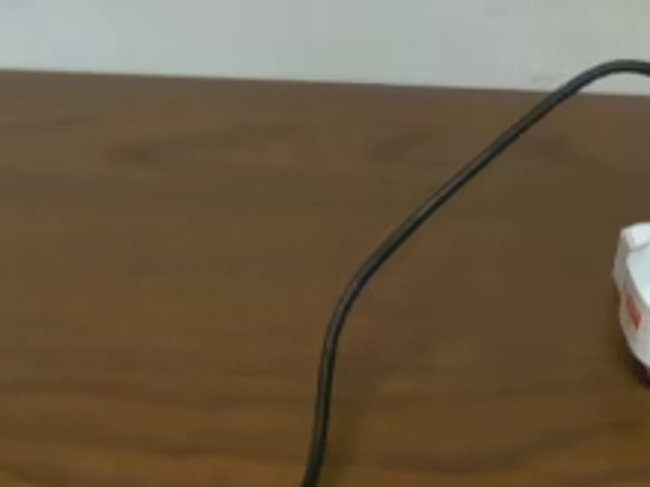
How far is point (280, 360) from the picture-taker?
1.284 ft

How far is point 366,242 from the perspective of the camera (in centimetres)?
46.8

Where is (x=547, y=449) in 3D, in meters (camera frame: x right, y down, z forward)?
(0.082, 0.076, 0.346)

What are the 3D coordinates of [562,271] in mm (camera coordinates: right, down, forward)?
(113, 13, 442)

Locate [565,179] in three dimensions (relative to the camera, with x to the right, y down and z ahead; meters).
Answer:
(0.134, -0.035, 0.519)

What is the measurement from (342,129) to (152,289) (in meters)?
0.182

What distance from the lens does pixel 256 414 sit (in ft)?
1.201

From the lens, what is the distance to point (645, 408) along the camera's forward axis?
1.190ft

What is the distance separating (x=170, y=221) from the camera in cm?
48.5

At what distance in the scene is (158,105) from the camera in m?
0.596

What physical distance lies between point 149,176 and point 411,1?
0.653 feet

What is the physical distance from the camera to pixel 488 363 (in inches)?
15.28

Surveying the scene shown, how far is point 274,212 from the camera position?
49.0 cm

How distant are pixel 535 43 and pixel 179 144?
0.233 m

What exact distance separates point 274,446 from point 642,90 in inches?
15.58

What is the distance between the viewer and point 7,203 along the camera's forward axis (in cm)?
49.9
